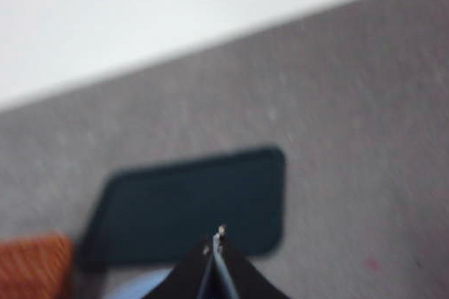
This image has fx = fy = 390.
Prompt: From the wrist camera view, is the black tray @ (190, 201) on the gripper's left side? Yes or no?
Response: yes

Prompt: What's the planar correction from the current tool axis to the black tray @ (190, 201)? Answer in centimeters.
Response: left by 2.9, down by 14.5

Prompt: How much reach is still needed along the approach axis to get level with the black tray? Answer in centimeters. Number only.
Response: 34.3

